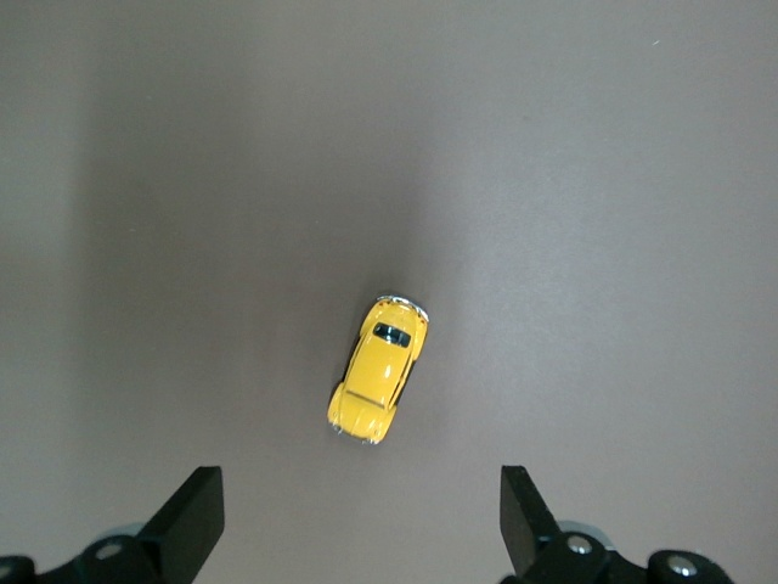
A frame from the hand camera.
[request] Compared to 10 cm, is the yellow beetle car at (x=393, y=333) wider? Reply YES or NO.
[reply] NO.
